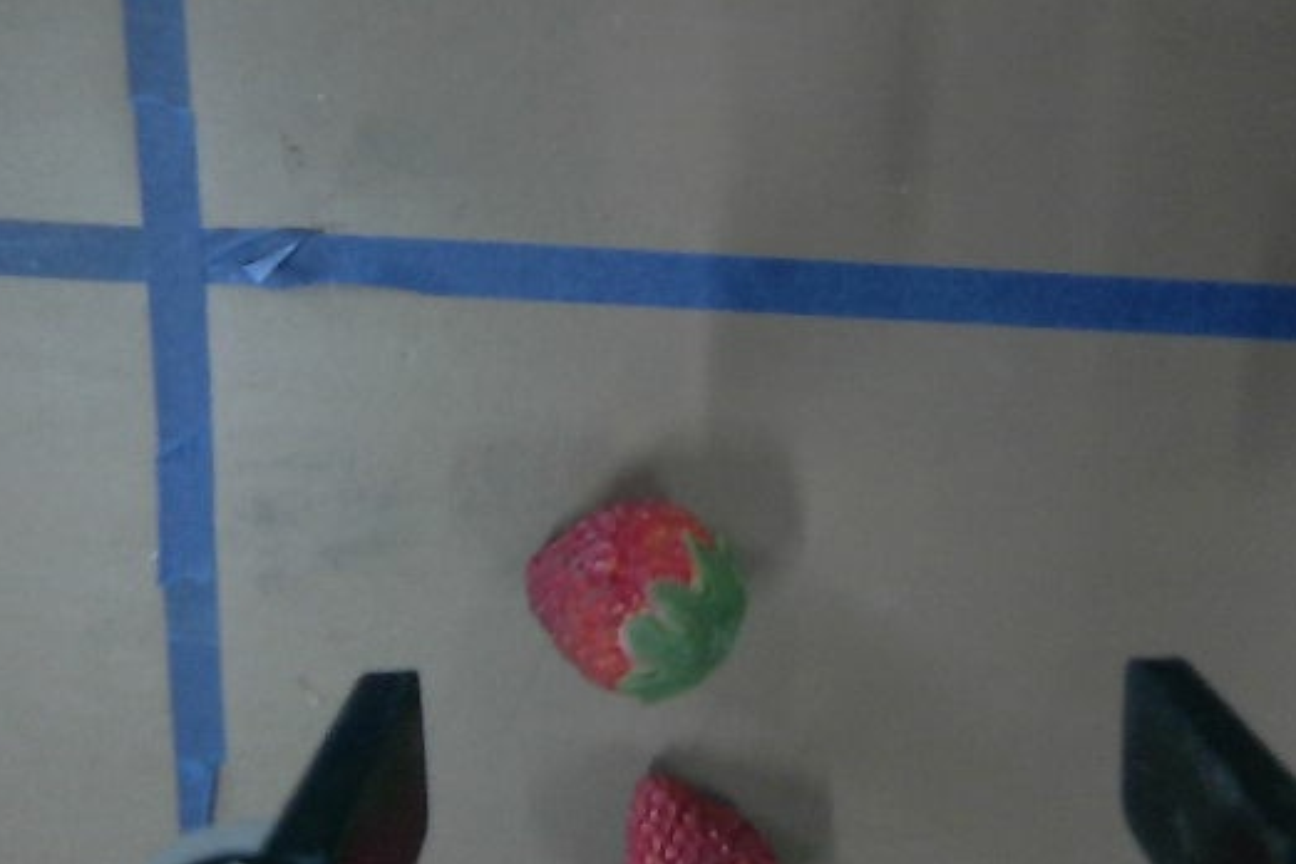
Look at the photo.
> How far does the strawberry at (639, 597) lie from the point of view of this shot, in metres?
Roughly 0.183 m.
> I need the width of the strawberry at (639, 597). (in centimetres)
I'd say 3.1 cm.
